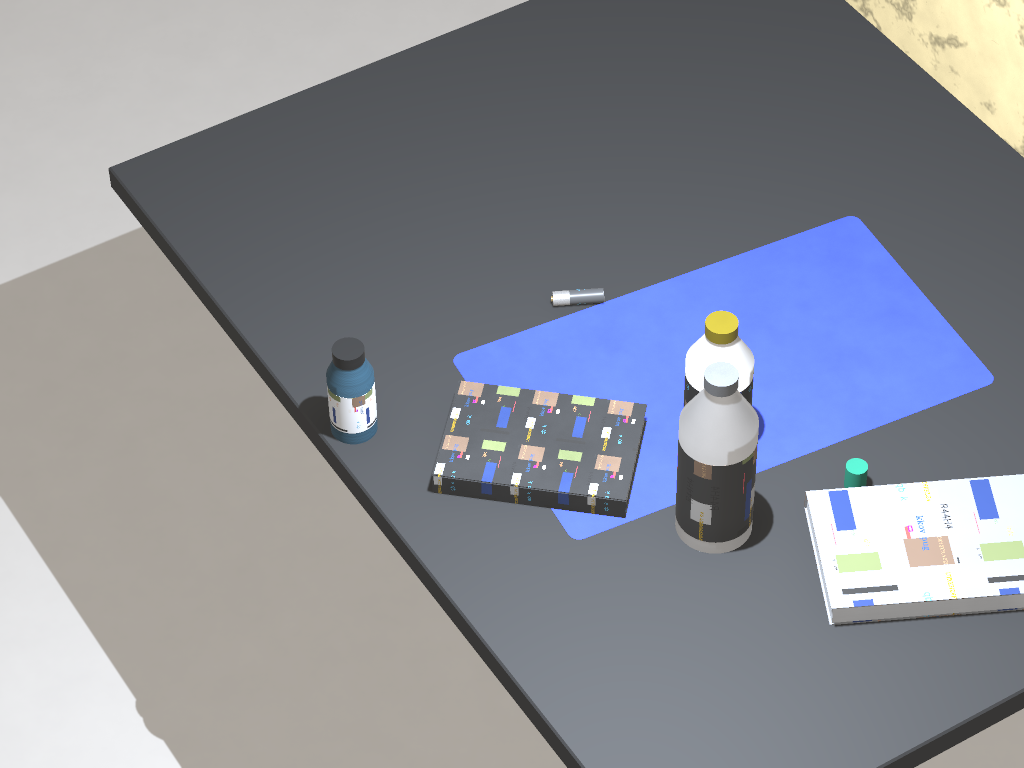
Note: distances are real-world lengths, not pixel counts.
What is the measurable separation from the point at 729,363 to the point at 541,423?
254 millimetres

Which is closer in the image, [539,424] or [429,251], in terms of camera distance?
[539,424]

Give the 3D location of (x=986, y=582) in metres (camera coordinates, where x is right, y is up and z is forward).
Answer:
(0.417, -0.174, 2.516)

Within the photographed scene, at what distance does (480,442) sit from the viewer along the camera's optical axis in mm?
2641

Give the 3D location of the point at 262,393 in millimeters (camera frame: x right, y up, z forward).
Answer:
(-314, -12, 3612)

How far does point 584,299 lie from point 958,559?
47.7cm

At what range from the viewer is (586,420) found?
265.9 cm

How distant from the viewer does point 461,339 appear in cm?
276.9

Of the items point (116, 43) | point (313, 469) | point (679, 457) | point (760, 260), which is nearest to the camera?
point (679, 457)

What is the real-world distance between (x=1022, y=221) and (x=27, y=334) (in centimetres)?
140.4

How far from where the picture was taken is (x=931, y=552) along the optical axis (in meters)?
2.541

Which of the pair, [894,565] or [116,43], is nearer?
[894,565]

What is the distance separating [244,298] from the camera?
2.814m

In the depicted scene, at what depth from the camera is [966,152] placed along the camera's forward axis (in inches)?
116.06

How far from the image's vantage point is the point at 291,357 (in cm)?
275.6

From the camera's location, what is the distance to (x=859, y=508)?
8.461 ft

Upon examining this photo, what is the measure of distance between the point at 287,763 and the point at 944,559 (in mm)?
963

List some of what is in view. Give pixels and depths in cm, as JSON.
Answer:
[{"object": "cylinder", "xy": [855, 473], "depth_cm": 260.5}]
